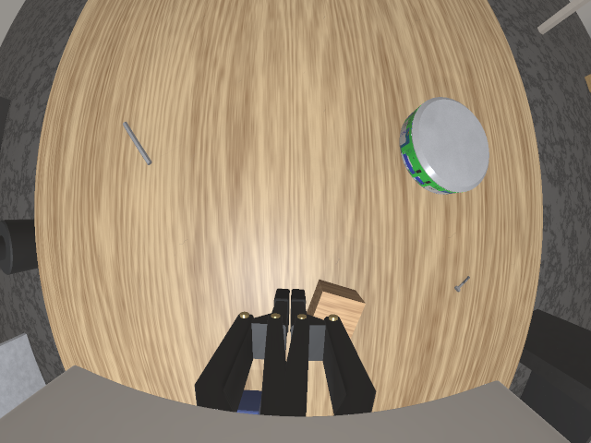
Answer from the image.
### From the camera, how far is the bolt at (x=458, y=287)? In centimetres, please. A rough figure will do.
20cm

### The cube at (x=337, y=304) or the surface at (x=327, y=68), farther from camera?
the surface at (x=327, y=68)

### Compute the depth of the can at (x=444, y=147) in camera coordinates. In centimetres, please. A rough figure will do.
17cm

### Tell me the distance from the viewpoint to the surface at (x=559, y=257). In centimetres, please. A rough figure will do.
102cm

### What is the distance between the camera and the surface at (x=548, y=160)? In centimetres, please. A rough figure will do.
100cm

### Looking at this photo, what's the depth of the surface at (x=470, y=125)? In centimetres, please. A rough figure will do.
17cm

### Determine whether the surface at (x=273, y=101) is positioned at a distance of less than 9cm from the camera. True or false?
false

